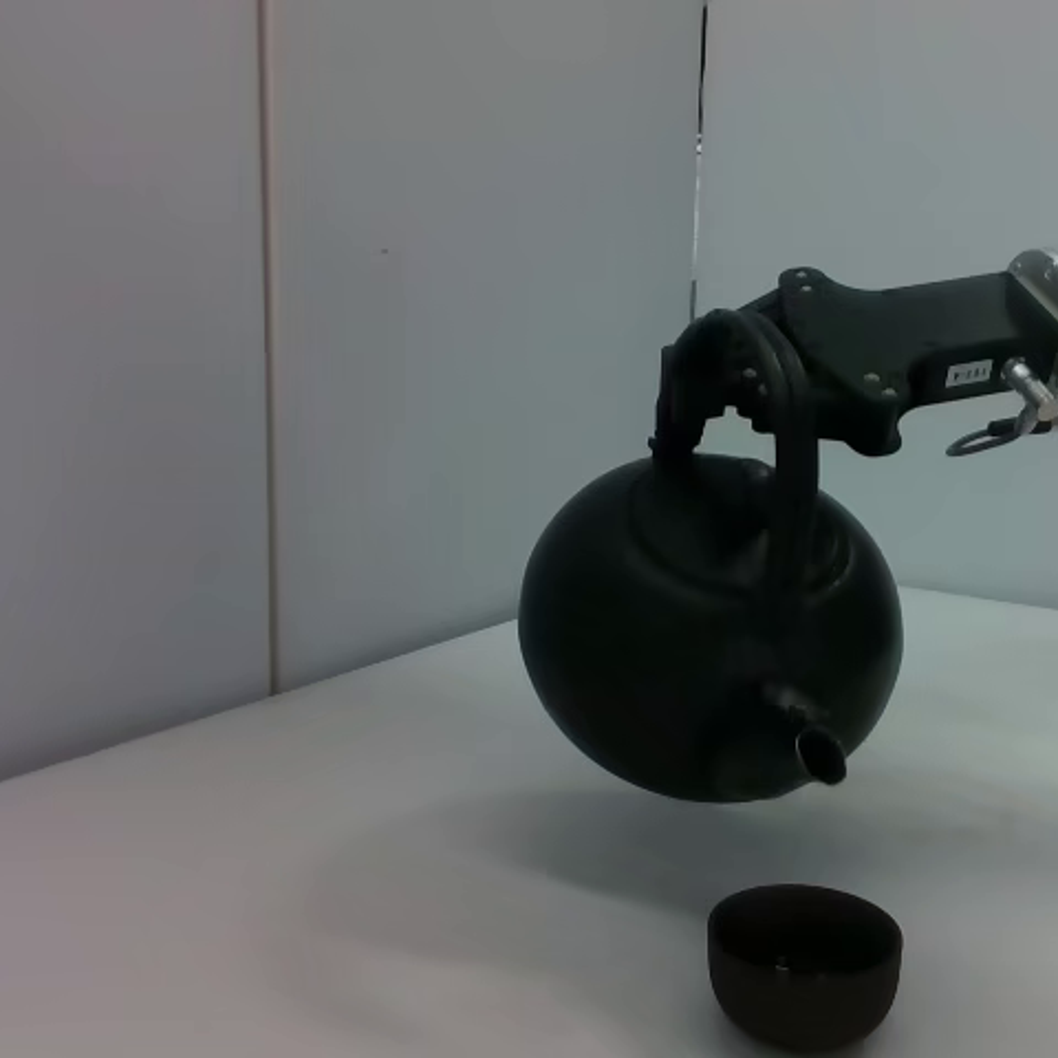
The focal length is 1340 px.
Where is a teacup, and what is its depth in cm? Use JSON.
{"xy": [807, 964], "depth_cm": 37.2}
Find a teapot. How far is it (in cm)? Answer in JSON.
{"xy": [710, 640], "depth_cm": 38.4}
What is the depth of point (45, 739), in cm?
53.9
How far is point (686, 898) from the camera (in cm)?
43.6
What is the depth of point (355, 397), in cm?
66.6
